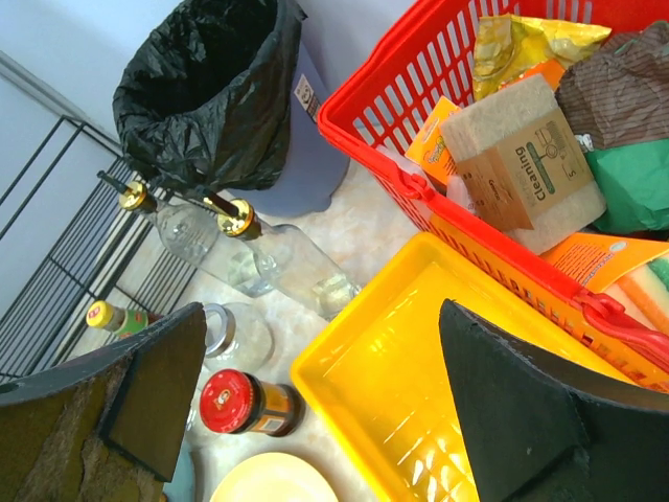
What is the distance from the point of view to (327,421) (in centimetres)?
45.4

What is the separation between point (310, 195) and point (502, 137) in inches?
12.24

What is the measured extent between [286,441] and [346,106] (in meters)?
0.416

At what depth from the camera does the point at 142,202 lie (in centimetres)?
44.1

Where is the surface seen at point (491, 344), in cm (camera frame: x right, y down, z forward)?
(4.0, 2.3, 10.3)

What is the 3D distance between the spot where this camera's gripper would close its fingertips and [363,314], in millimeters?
375

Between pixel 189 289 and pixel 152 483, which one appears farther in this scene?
pixel 189 289

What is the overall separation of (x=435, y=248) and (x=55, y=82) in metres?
0.794

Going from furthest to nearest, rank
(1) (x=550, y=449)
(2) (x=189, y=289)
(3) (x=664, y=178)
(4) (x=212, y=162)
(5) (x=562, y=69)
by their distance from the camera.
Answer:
1. (2) (x=189, y=289)
2. (5) (x=562, y=69)
3. (4) (x=212, y=162)
4. (3) (x=664, y=178)
5. (1) (x=550, y=449)

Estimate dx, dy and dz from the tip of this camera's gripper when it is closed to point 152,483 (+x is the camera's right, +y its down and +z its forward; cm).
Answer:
(-4.2, 3.8, -4.7)

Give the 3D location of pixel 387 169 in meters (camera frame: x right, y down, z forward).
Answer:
(0.043, -0.069, 0.337)

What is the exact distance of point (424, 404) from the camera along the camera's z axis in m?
0.478

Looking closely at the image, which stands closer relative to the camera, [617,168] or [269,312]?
[617,168]

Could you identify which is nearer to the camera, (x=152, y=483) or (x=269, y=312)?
(x=152, y=483)

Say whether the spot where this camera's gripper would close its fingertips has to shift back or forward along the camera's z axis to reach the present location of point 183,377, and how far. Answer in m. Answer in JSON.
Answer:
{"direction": "back", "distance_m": 0.026}

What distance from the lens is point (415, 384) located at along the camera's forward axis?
492 millimetres

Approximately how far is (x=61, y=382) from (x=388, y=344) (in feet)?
1.555

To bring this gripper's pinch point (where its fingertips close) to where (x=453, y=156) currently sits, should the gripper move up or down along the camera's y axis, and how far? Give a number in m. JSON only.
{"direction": "up", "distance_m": 0.116}

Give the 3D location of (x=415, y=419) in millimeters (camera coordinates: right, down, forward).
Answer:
(94, 193, 475)

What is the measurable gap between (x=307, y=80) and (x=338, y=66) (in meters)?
0.158

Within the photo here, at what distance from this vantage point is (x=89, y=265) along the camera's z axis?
2.155ft

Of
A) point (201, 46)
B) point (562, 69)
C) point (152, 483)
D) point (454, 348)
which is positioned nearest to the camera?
point (152, 483)

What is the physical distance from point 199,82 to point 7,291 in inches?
21.91

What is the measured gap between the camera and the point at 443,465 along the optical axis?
1.456ft

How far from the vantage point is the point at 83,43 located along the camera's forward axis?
683mm

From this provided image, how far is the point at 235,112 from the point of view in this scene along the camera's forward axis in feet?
1.411

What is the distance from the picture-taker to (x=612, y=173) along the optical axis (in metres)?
0.351
